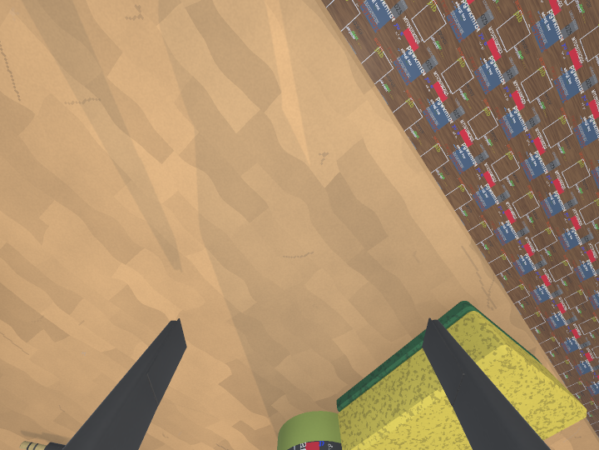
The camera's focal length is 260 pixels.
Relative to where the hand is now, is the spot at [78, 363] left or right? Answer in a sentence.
Compared with the jaws, the spot at [78, 363] is off to the left.
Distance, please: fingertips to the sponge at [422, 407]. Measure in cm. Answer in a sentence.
The Euclidean distance from the gripper fingertips to the sponge at [422, 407] is 5.7 centimetres.
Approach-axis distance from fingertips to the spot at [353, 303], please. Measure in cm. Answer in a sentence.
The approach depth from the fingertips to the spot at [353, 303] is about 1.8 centimetres.
